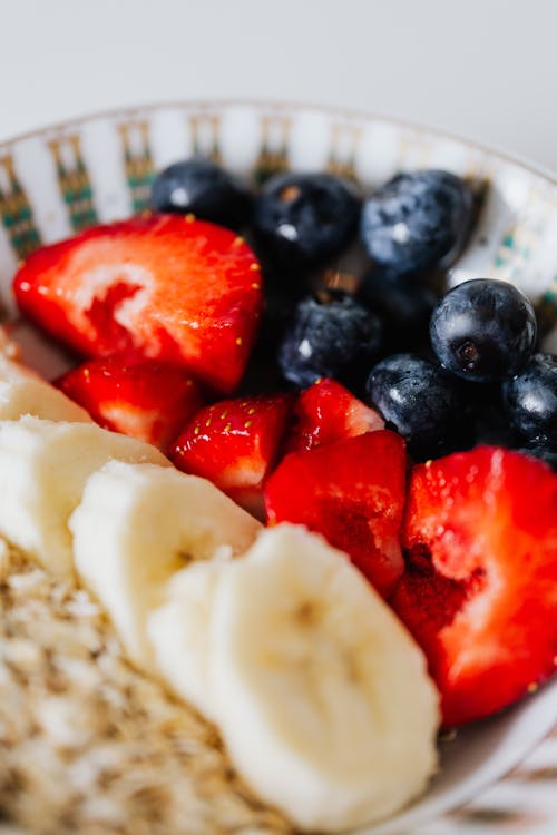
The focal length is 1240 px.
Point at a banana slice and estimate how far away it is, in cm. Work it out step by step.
Pixel: (150, 541)
Edge pixels: (106, 608), (195, 477)
Span in pixels = sqrt((195 - 106)^2 + (608 - 477)^2) = 158 px
True span ≈ 1.9 cm
Depth = focal length * true span / span in pixels = 1240 * 1.9 / 158 = 14.9 cm
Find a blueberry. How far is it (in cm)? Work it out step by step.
Pixel: (417, 220)
Edge pixels: (364, 245), (471, 194)
Span in pixels = sqrt((471 - 364)^2 + (245 - 194)^2) = 119 px
True span ≈ 1.8 cm
Depth = focal length * true span / span in pixels = 1240 * 1.8 / 119 = 18.8 cm
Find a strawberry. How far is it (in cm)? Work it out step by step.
Pixel: (149, 293)
Edge pixels: (16, 275), (259, 308)
Span in pixels = sqrt((259 - 16)^2 + (308 - 275)^2) = 245 px
True span ≈ 3.7 cm
Depth = focal length * true span / span in pixels = 1240 * 3.7 / 245 = 18.7 cm
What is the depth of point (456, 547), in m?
0.154
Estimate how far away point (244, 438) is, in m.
0.167
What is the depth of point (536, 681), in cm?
15.1
